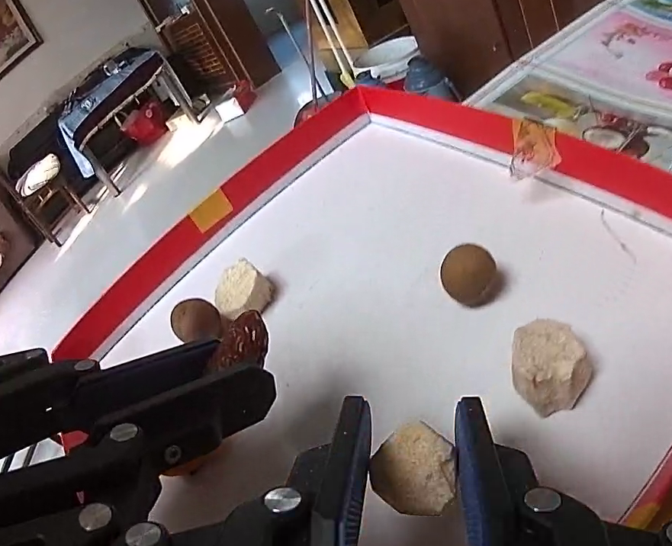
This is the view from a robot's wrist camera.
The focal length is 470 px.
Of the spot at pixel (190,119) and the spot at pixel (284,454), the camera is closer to the spot at pixel (284,454).
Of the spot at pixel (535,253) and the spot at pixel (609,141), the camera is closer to the spot at pixel (535,253).
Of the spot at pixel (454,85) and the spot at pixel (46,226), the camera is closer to the spot at pixel (454,85).
